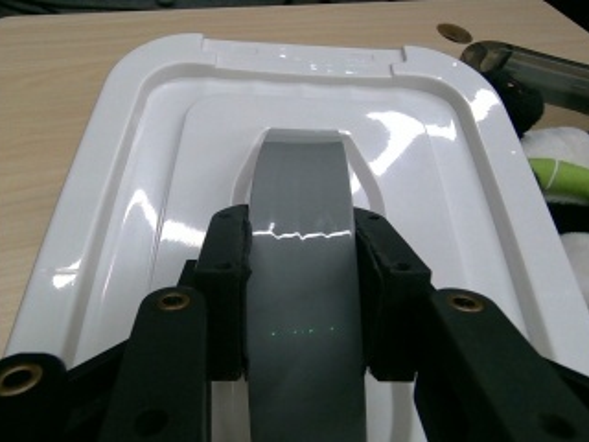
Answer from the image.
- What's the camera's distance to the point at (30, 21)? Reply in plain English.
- The depth is 15.2 inches.
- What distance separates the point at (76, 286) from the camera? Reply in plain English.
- The depth is 3.9 inches.
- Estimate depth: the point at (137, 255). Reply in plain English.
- It's roughly 5.0 inches from the lens.
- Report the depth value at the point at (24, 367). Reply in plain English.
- I'd say 2.3 inches.
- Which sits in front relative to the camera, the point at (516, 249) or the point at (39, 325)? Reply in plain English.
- The point at (39, 325) is nearer.
